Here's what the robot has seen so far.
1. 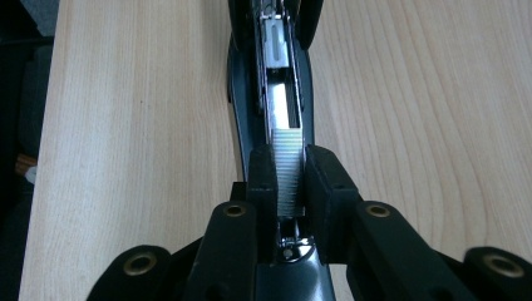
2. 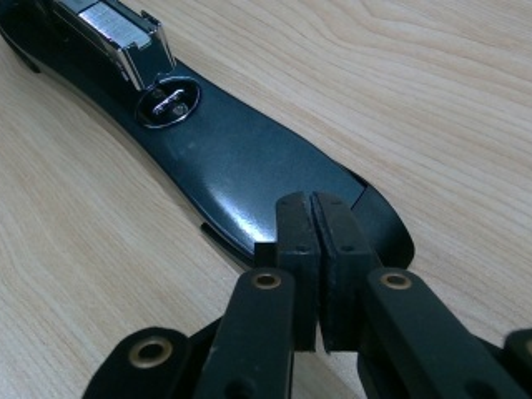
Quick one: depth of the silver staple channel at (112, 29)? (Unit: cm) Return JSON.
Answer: {"estimate_cm": 12.6}
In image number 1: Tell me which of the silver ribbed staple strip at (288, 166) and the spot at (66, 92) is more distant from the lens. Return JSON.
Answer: {"estimate": "spot at (66, 92)"}
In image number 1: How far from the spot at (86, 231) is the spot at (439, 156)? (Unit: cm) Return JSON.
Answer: {"estimate_cm": 21.3}
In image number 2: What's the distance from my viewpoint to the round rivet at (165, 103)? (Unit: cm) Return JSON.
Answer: {"estimate_cm": 14.2}
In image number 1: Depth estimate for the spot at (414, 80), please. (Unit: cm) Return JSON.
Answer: {"estimate_cm": 18.5}
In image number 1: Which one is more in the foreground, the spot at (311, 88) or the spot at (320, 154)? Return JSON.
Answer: {"estimate": "spot at (320, 154)"}
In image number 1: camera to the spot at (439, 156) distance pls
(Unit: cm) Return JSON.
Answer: {"estimate_cm": 17.0}
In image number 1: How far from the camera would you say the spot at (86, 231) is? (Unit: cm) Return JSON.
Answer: {"estimate_cm": 14.7}
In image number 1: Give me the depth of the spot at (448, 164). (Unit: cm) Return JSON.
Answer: {"estimate_cm": 16.9}
